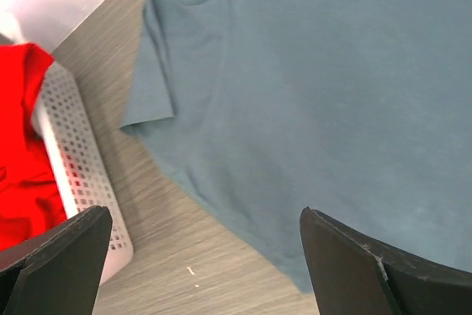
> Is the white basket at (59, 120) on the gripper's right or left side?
Going by the photo, left.
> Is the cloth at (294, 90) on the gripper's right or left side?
Going by the photo, right.
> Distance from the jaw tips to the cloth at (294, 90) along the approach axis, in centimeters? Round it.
18 cm forward.
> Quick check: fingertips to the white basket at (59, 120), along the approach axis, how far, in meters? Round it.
0.20 m ahead.
